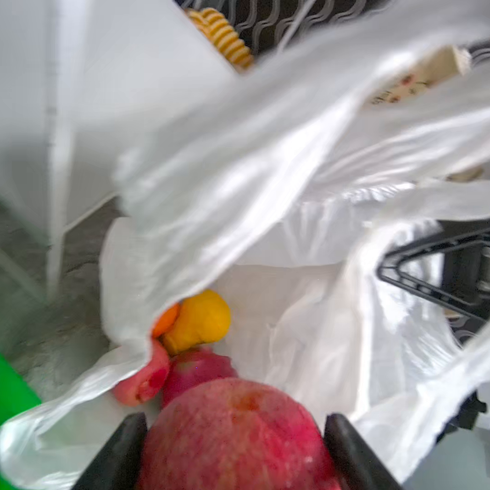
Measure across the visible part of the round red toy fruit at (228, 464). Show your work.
Physical size ≈ 4.7 cm
Edge pixels: (141, 464), (332, 464)
Size in the image = 332 − 141 = 191 px
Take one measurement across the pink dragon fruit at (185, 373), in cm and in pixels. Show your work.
Physical size ≈ 7.3 cm
Edge pixels: (163, 383), (228, 357)
Size in the image = √((228 − 163)² + (383 − 357)²) = 70 px
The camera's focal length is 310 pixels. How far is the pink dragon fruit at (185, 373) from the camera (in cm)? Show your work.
Distance = focal length × physical size / size in the image = 310 × 7.3 / 70 = 32.3 cm
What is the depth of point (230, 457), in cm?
6.8
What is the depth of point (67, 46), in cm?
9.4
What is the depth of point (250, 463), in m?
0.068
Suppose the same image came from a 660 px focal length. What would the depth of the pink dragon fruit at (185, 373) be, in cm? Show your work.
Distance = focal length × physical size / size in the image = 660 × 7.3 / 70 = 68.8 cm
